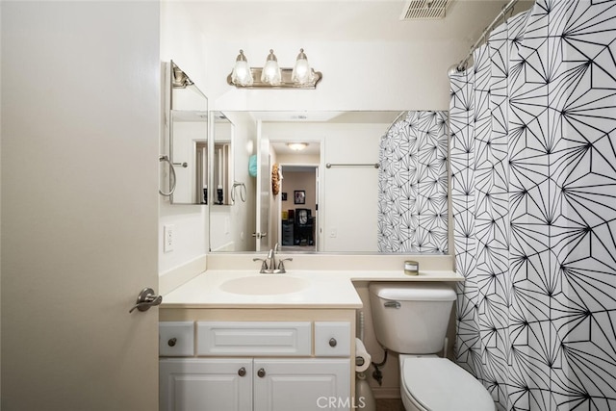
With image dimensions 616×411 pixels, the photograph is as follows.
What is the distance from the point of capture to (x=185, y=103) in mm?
1245

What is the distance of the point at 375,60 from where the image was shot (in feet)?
5.11

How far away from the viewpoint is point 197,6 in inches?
52.1

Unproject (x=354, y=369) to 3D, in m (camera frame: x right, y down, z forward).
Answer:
(0.20, 0.68, 1.04)

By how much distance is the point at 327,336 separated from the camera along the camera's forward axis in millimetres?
1026

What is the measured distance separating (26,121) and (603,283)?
1536 mm

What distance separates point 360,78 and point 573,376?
164 centimetres

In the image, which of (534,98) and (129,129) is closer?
(129,129)

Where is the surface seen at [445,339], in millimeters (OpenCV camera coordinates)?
(783, 764, 1414)

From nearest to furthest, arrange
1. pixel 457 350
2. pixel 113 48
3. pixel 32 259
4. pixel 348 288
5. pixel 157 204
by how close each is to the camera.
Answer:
pixel 32 259 → pixel 113 48 → pixel 157 204 → pixel 348 288 → pixel 457 350

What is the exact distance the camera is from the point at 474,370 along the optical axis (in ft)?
4.29

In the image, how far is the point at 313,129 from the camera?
159cm

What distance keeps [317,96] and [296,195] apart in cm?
64

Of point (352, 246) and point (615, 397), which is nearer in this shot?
point (615, 397)

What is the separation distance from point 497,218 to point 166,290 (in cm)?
155

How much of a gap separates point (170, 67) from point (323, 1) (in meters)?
0.85

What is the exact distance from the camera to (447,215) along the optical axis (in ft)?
5.11

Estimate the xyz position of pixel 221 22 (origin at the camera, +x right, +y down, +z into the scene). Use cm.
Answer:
(-50, -105, 142)

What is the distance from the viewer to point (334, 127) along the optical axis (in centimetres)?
159

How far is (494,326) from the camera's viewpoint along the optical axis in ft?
3.82

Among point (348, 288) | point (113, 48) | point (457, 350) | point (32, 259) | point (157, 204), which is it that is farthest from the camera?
point (457, 350)

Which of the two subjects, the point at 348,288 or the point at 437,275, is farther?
the point at 437,275

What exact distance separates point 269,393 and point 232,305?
0.38m
